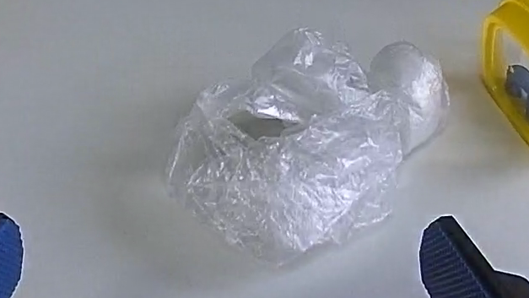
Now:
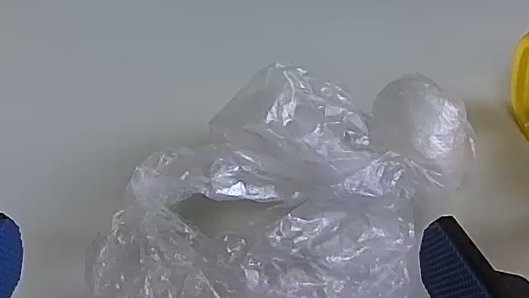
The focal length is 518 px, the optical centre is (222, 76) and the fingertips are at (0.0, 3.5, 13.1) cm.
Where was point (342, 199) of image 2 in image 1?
[347, 119]
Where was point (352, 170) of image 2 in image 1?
[354, 101]
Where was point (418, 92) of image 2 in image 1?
[403, 51]
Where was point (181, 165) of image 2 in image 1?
[233, 91]
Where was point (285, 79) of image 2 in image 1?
[306, 37]
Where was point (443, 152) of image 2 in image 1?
[422, 94]
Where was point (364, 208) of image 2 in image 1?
[364, 126]
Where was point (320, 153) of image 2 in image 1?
[331, 87]
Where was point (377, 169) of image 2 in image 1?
[373, 101]
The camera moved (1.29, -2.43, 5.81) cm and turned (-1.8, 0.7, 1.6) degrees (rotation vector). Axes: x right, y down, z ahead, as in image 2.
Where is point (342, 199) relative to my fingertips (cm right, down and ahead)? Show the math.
In image 1: (347, 119)
Lens distortion: small
Without the rotation = (347, 119) rotated by (1.8, -0.7, -1.6) degrees = (341, 99)
Parallax in y = 99 − 199 = -100 px
Pixels from centre = 99 − 76 = 23 px
Depth = (focal length × move down − pixels from centre × move ahead) ÷ parallax = (518 × (-2.43) − 23 × 5.81) ÷ (-100) = (-1258.74 − 133.63) ÷ (-100) = -1392.37 ÷ (-100) = 13.9 cm
Right of the camera = (x − centre x) × depth ÷ focal length = (342 − 222) × 13.9 ÷ 518 = 3.2 cm
Down from the camera = (y − centre y) × depth ÷ focal length = (199 − 76) × 13.9 ÷ 518 = 3.3 cm
From the fingertips = (right, down, depth) − fingertips = (3.2, 3.3, 13.9) − (0.0, 3.5, 13.1) = (3.2, -0.2, 0.8) cm
Would closing now pinch that exact spot? maybe
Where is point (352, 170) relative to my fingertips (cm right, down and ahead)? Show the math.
In image 1: (354, 101)
Lens distortion: small
Without the rotation = (354, 101) rotated by (1.8, -0.7, -1.6) degrees = (348, 81)
Parallax in y = 81 − 170 = -89 px
Pixels from centre = 81 − 76 = 5 px
Depth = (focal length × move down − pixels from centre × move ahead) ÷ parallax = (518 × (-2.43) − 5 × 5.81) ÷ (-89) = (-1258.74 − 29.05) ÷ (-89) = -1287.79 ÷ (-89) = 14.5 cm
Right of the camera ≈ 3.8 cm
Down from the camera ≈ 2.7 cm
From the fingertips = (right, down, depth) − fingertips = (3.8, 2.7, 14.5) − (0.0, 3.5, 13.1) = (3.8, -0.8, 1.4) cm
Would closing now pinch that exact spot? no
